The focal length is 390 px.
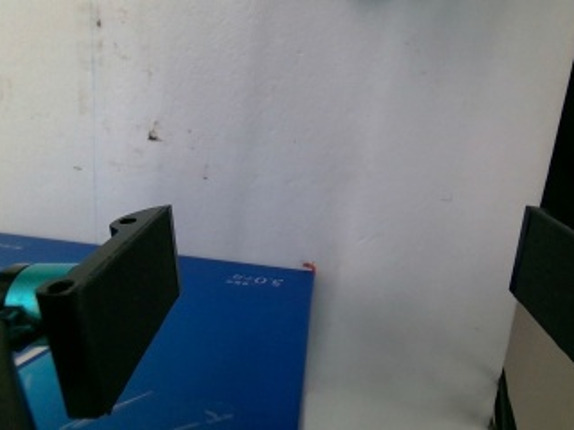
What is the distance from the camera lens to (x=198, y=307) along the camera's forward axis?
0.202m

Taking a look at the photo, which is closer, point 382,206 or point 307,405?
point 382,206

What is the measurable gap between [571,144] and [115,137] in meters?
0.363

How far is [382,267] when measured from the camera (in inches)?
10.32

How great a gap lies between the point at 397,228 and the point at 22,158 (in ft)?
0.844

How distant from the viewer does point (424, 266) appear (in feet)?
0.850

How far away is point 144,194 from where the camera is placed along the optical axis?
0.269 m

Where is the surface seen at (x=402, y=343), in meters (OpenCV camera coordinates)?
(0.082, 0.091, 0.271)

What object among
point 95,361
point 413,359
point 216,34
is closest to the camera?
point 95,361

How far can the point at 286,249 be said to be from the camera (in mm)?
266

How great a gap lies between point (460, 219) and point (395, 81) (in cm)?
9.9

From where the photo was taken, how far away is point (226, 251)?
0.889 feet

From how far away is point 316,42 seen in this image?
23.8 cm

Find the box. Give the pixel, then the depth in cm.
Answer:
[226, 357], 16.1 cm

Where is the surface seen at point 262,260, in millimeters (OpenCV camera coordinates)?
(-16, 31, 270)

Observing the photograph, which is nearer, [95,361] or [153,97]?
[95,361]

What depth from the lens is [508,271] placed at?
0.254 meters

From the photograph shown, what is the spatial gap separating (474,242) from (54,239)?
0.950 feet
